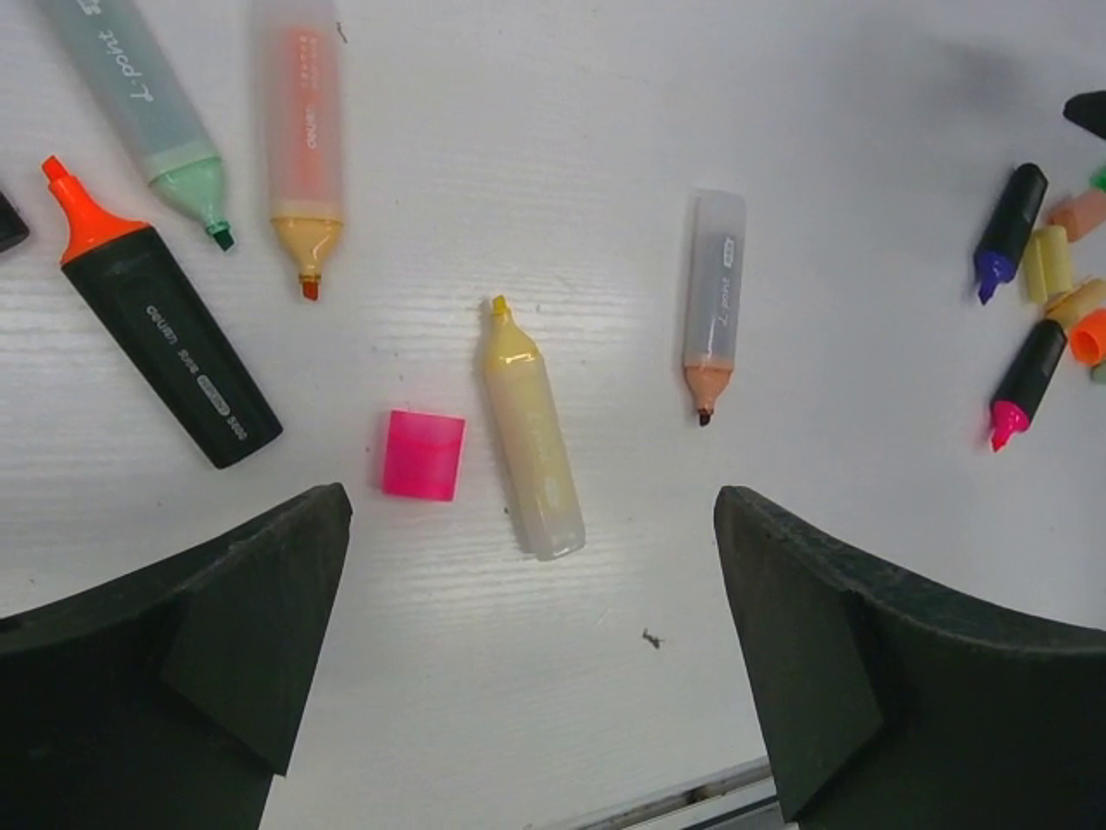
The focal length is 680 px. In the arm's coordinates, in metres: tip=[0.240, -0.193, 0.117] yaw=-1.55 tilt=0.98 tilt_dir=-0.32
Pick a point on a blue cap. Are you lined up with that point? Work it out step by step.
Blue cap: at (996, 268)
Where the gripper would land if lowered vertically: (416, 475)
Offset right in the image ≈ 0.330 m
Offset up in the image ≈ 0.105 m
Image right, in the arm's axes = (cos(yaw), sin(yaw)) = (cos(-1.55), sin(-1.55)) = (0.021, -1.000)
Image up, in the arm's axes = (-sin(yaw), cos(yaw)) = (1.000, 0.021)
Move = offset right × image right + offset up × image up = 0.330 × (0.021, -1.000) + 0.105 × (1.000, 0.021) = (0.112, -0.328) m
Target = tip + move = (0.240, -0.193) + (0.112, -0.328) = (0.352, -0.521) m
Distance to move = √(0.112² + (-0.328)²) = 0.347 m
Lined up (within 0.02 m)? 0.347 ≥ 0.02, so no
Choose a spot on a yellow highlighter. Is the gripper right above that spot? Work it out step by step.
Yellow highlighter: at (546, 505)
Where the gripper would land if lowered vertically: (416, 475)
Offset right in the image ≈ 0.051 m
Offset up in the image ≈ -0.014 m
Image right, in the arm's axes = (cos(yaw), sin(yaw)) = (cos(-1.55), sin(-1.55)) = (0.021, -1.000)
Image up, in the arm's axes = (-sin(yaw), cos(yaw)) = (1.000, 0.021)
Move = offset right × image right + offset up × image up = 0.051 × (0.021, -1.000) + (-0.014) × (1.000, 0.021) = (-0.013, -0.051) m
Target = tip + move = (0.240, -0.193) + (-0.013, -0.051) = (0.227, -0.244) m
Distance to move = √((-0.013)² + (-0.051)²) = 0.053 m
Lined up (within 0.02 m)? 0.053 ≥ 0.02, so no
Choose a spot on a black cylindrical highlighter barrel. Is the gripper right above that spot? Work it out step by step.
Black cylindrical highlighter barrel: at (132, 280)
Where the gripper would land if lowered vertically: (416, 475)
Offset right in the image ≈ -0.086 m
Offset up in the image ≈ 0.059 m
Image right, in the arm's axes = (cos(yaw), sin(yaw)) = (cos(-1.55), sin(-1.55)) = (0.021, -1.000)
Image up, in the arm's axes = (-sin(yaw), cos(yaw)) = (1.000, 0.021)
Move = offset right × image right + offset up × image up = -0.086 × (0.021, -1.000) + 0.059 × (1.000, 0.021) = (0.057, 0.087) m
Target = tip + move = (0.240, -0.193) + (0.057, 0.087) = (0.297, -0.106) m
Distance to move = √(0.057² + 0.087²) = 0.104 m
Lined up (within 0.02 m)? 0.104 ≥ 0.02, so no
